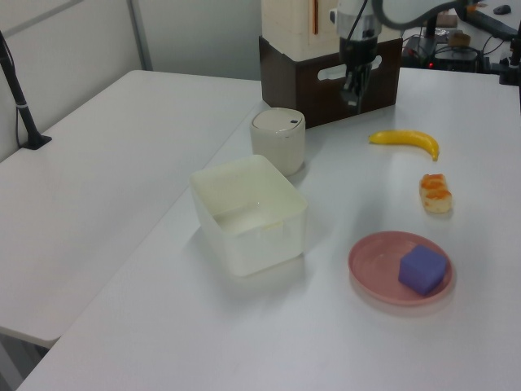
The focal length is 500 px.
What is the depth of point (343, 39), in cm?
99.9
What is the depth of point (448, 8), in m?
0.803
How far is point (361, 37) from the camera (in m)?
0.951
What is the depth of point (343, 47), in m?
0.993
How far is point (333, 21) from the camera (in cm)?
102.1
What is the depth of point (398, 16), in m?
0.818
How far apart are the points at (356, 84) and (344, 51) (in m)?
0.074
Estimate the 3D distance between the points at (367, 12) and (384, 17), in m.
0.099
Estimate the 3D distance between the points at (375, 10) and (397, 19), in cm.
4.5
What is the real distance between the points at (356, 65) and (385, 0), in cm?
19.2
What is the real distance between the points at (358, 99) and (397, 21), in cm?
25.2
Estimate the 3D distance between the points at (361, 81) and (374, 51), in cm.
6.6
